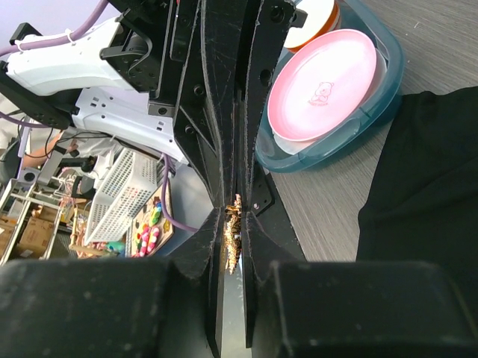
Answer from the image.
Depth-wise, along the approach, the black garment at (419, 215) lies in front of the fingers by 97 mm.
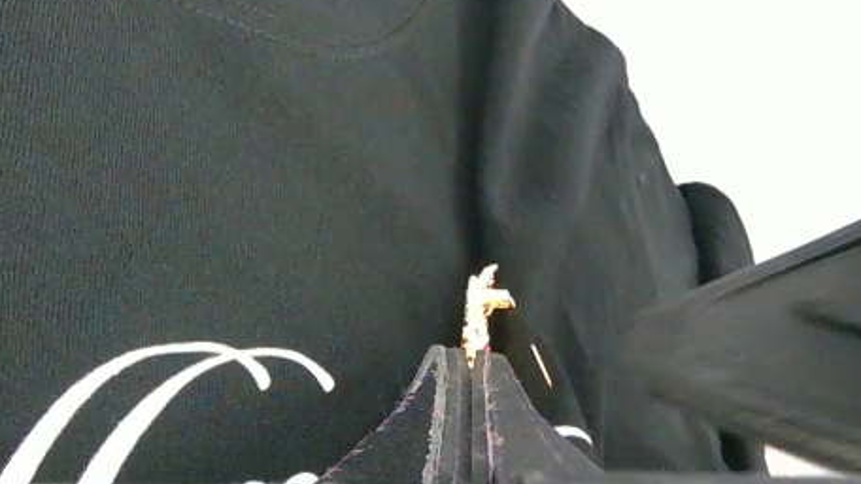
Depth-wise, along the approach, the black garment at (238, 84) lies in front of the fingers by 39 mm.
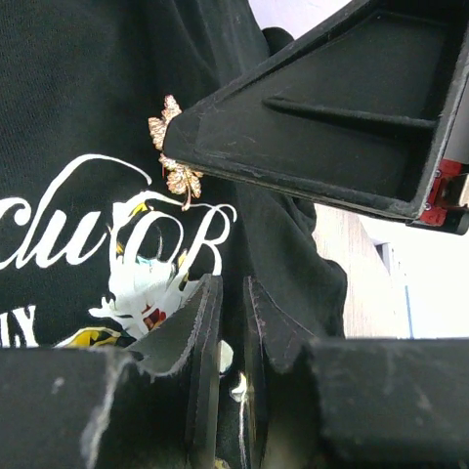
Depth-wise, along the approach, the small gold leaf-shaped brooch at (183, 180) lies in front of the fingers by 33 mm.
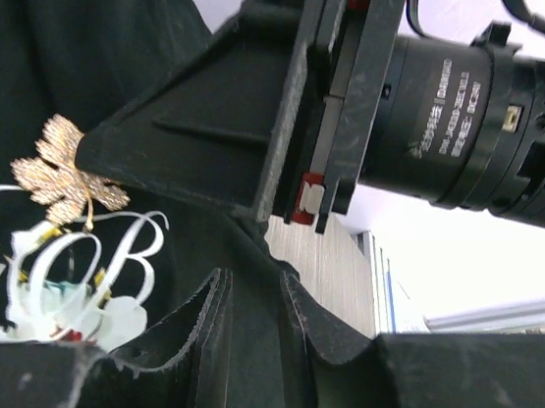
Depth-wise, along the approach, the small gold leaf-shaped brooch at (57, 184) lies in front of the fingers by 25 mm.
